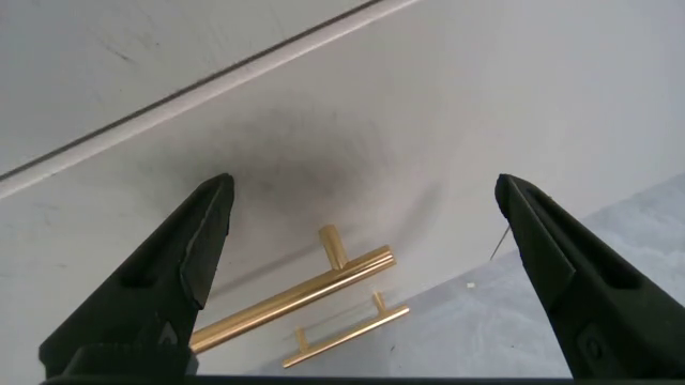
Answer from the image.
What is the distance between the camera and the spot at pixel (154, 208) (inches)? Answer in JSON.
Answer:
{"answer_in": 5.4}
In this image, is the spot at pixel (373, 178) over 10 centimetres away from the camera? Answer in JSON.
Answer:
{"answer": true}
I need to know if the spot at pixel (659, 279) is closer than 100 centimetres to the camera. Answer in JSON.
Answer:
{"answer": true}
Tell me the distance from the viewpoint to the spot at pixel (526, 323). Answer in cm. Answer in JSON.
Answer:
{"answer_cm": 53.6}
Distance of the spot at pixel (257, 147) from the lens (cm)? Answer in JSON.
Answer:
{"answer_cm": 13.3}
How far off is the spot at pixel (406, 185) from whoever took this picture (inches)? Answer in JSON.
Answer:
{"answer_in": 7.7}
